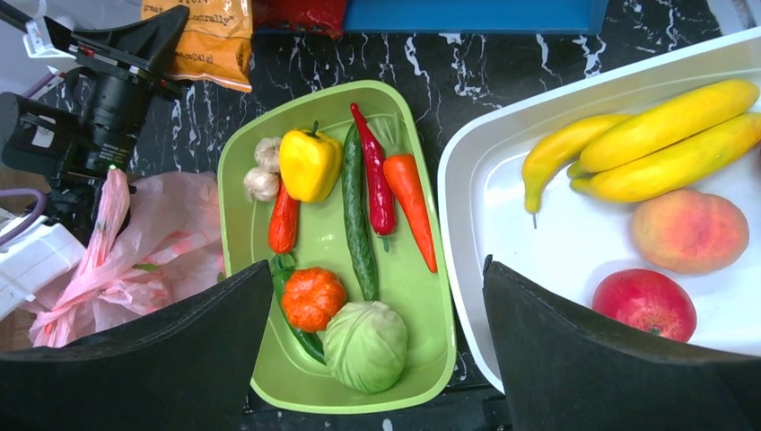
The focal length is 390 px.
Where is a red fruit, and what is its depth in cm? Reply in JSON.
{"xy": [641, 298], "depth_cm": 32.5}
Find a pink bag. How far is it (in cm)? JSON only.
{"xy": [152, 267], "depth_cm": 42.9}
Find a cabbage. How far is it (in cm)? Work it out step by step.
Position in the image: (365, 331)
Endpoints: (365, 302), (365, 391)
Apparent size = 391 - 302 = 89 px
True size: about 9.5 cm
Depth = focal length * true size / apparent size = 390 * 9.5 / 89 = 41.6 cm
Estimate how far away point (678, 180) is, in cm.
32.4
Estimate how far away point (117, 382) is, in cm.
6.2
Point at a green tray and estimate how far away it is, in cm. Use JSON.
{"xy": [294, 383], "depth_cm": 49.3}
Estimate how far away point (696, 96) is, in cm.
32.4
